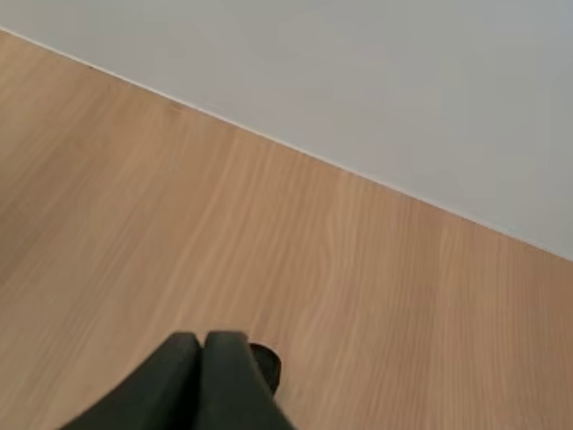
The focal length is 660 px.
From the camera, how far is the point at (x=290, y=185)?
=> Roughly 46.3 centimeters from the viewpoint.
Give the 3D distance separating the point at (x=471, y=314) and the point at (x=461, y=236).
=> ~6.8 centimeters
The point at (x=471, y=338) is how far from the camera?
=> Somewhere near 42.2 centimeters.
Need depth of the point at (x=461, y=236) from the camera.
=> It's 48.2 centimeters away.
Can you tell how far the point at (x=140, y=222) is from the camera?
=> I'd say 40.2 centimeters.
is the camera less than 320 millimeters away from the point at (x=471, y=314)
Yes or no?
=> No.
